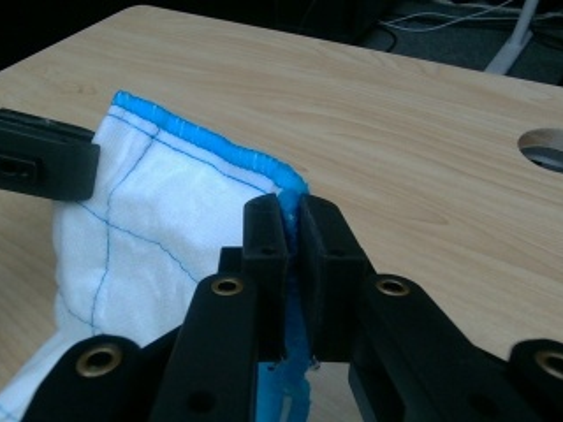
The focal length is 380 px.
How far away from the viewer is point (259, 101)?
0.35 m

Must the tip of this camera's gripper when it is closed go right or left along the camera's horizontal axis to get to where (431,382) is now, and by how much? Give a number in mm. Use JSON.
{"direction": "right", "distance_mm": 20}

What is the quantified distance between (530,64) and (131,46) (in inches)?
61.36

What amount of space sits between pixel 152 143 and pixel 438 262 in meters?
0.17

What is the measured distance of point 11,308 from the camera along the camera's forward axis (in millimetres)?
214

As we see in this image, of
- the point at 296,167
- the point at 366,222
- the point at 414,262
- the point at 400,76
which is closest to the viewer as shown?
the point at 414,262

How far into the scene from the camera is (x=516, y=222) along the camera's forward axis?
240mm

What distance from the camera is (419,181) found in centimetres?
26.7

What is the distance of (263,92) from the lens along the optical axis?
0.36 metres

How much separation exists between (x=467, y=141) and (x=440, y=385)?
278 mm

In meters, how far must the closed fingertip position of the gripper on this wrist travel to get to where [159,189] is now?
0.04

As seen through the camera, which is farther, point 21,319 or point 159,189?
point 21,319

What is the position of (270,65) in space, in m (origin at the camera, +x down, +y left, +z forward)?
(-0.149, 0.012, 0.392)

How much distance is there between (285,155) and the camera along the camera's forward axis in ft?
0.96

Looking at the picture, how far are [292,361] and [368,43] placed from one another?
1.82 metres

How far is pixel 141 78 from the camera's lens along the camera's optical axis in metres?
0.39

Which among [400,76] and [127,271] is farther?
[400,76]

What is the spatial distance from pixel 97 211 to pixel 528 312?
0.678 feet

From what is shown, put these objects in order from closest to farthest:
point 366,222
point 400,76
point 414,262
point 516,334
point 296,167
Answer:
point 516,334
point 414,262
point 366,222
point 296,167
point 400,76

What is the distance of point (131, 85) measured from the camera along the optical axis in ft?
1.26

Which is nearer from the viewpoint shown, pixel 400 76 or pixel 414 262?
pixel 414 262

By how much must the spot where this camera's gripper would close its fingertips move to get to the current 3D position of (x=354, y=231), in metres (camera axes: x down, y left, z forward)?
(0.006, -0.045, 0.128)

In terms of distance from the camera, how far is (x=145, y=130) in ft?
0.42

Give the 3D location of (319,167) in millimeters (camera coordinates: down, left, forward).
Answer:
(-31, -27, 282)

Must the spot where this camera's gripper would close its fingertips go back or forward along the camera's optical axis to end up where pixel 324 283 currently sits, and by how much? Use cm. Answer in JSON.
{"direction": "back", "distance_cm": 3.9}

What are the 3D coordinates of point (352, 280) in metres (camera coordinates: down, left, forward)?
(0.013, -0.013, 0.075)

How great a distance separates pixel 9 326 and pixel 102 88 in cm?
26.6
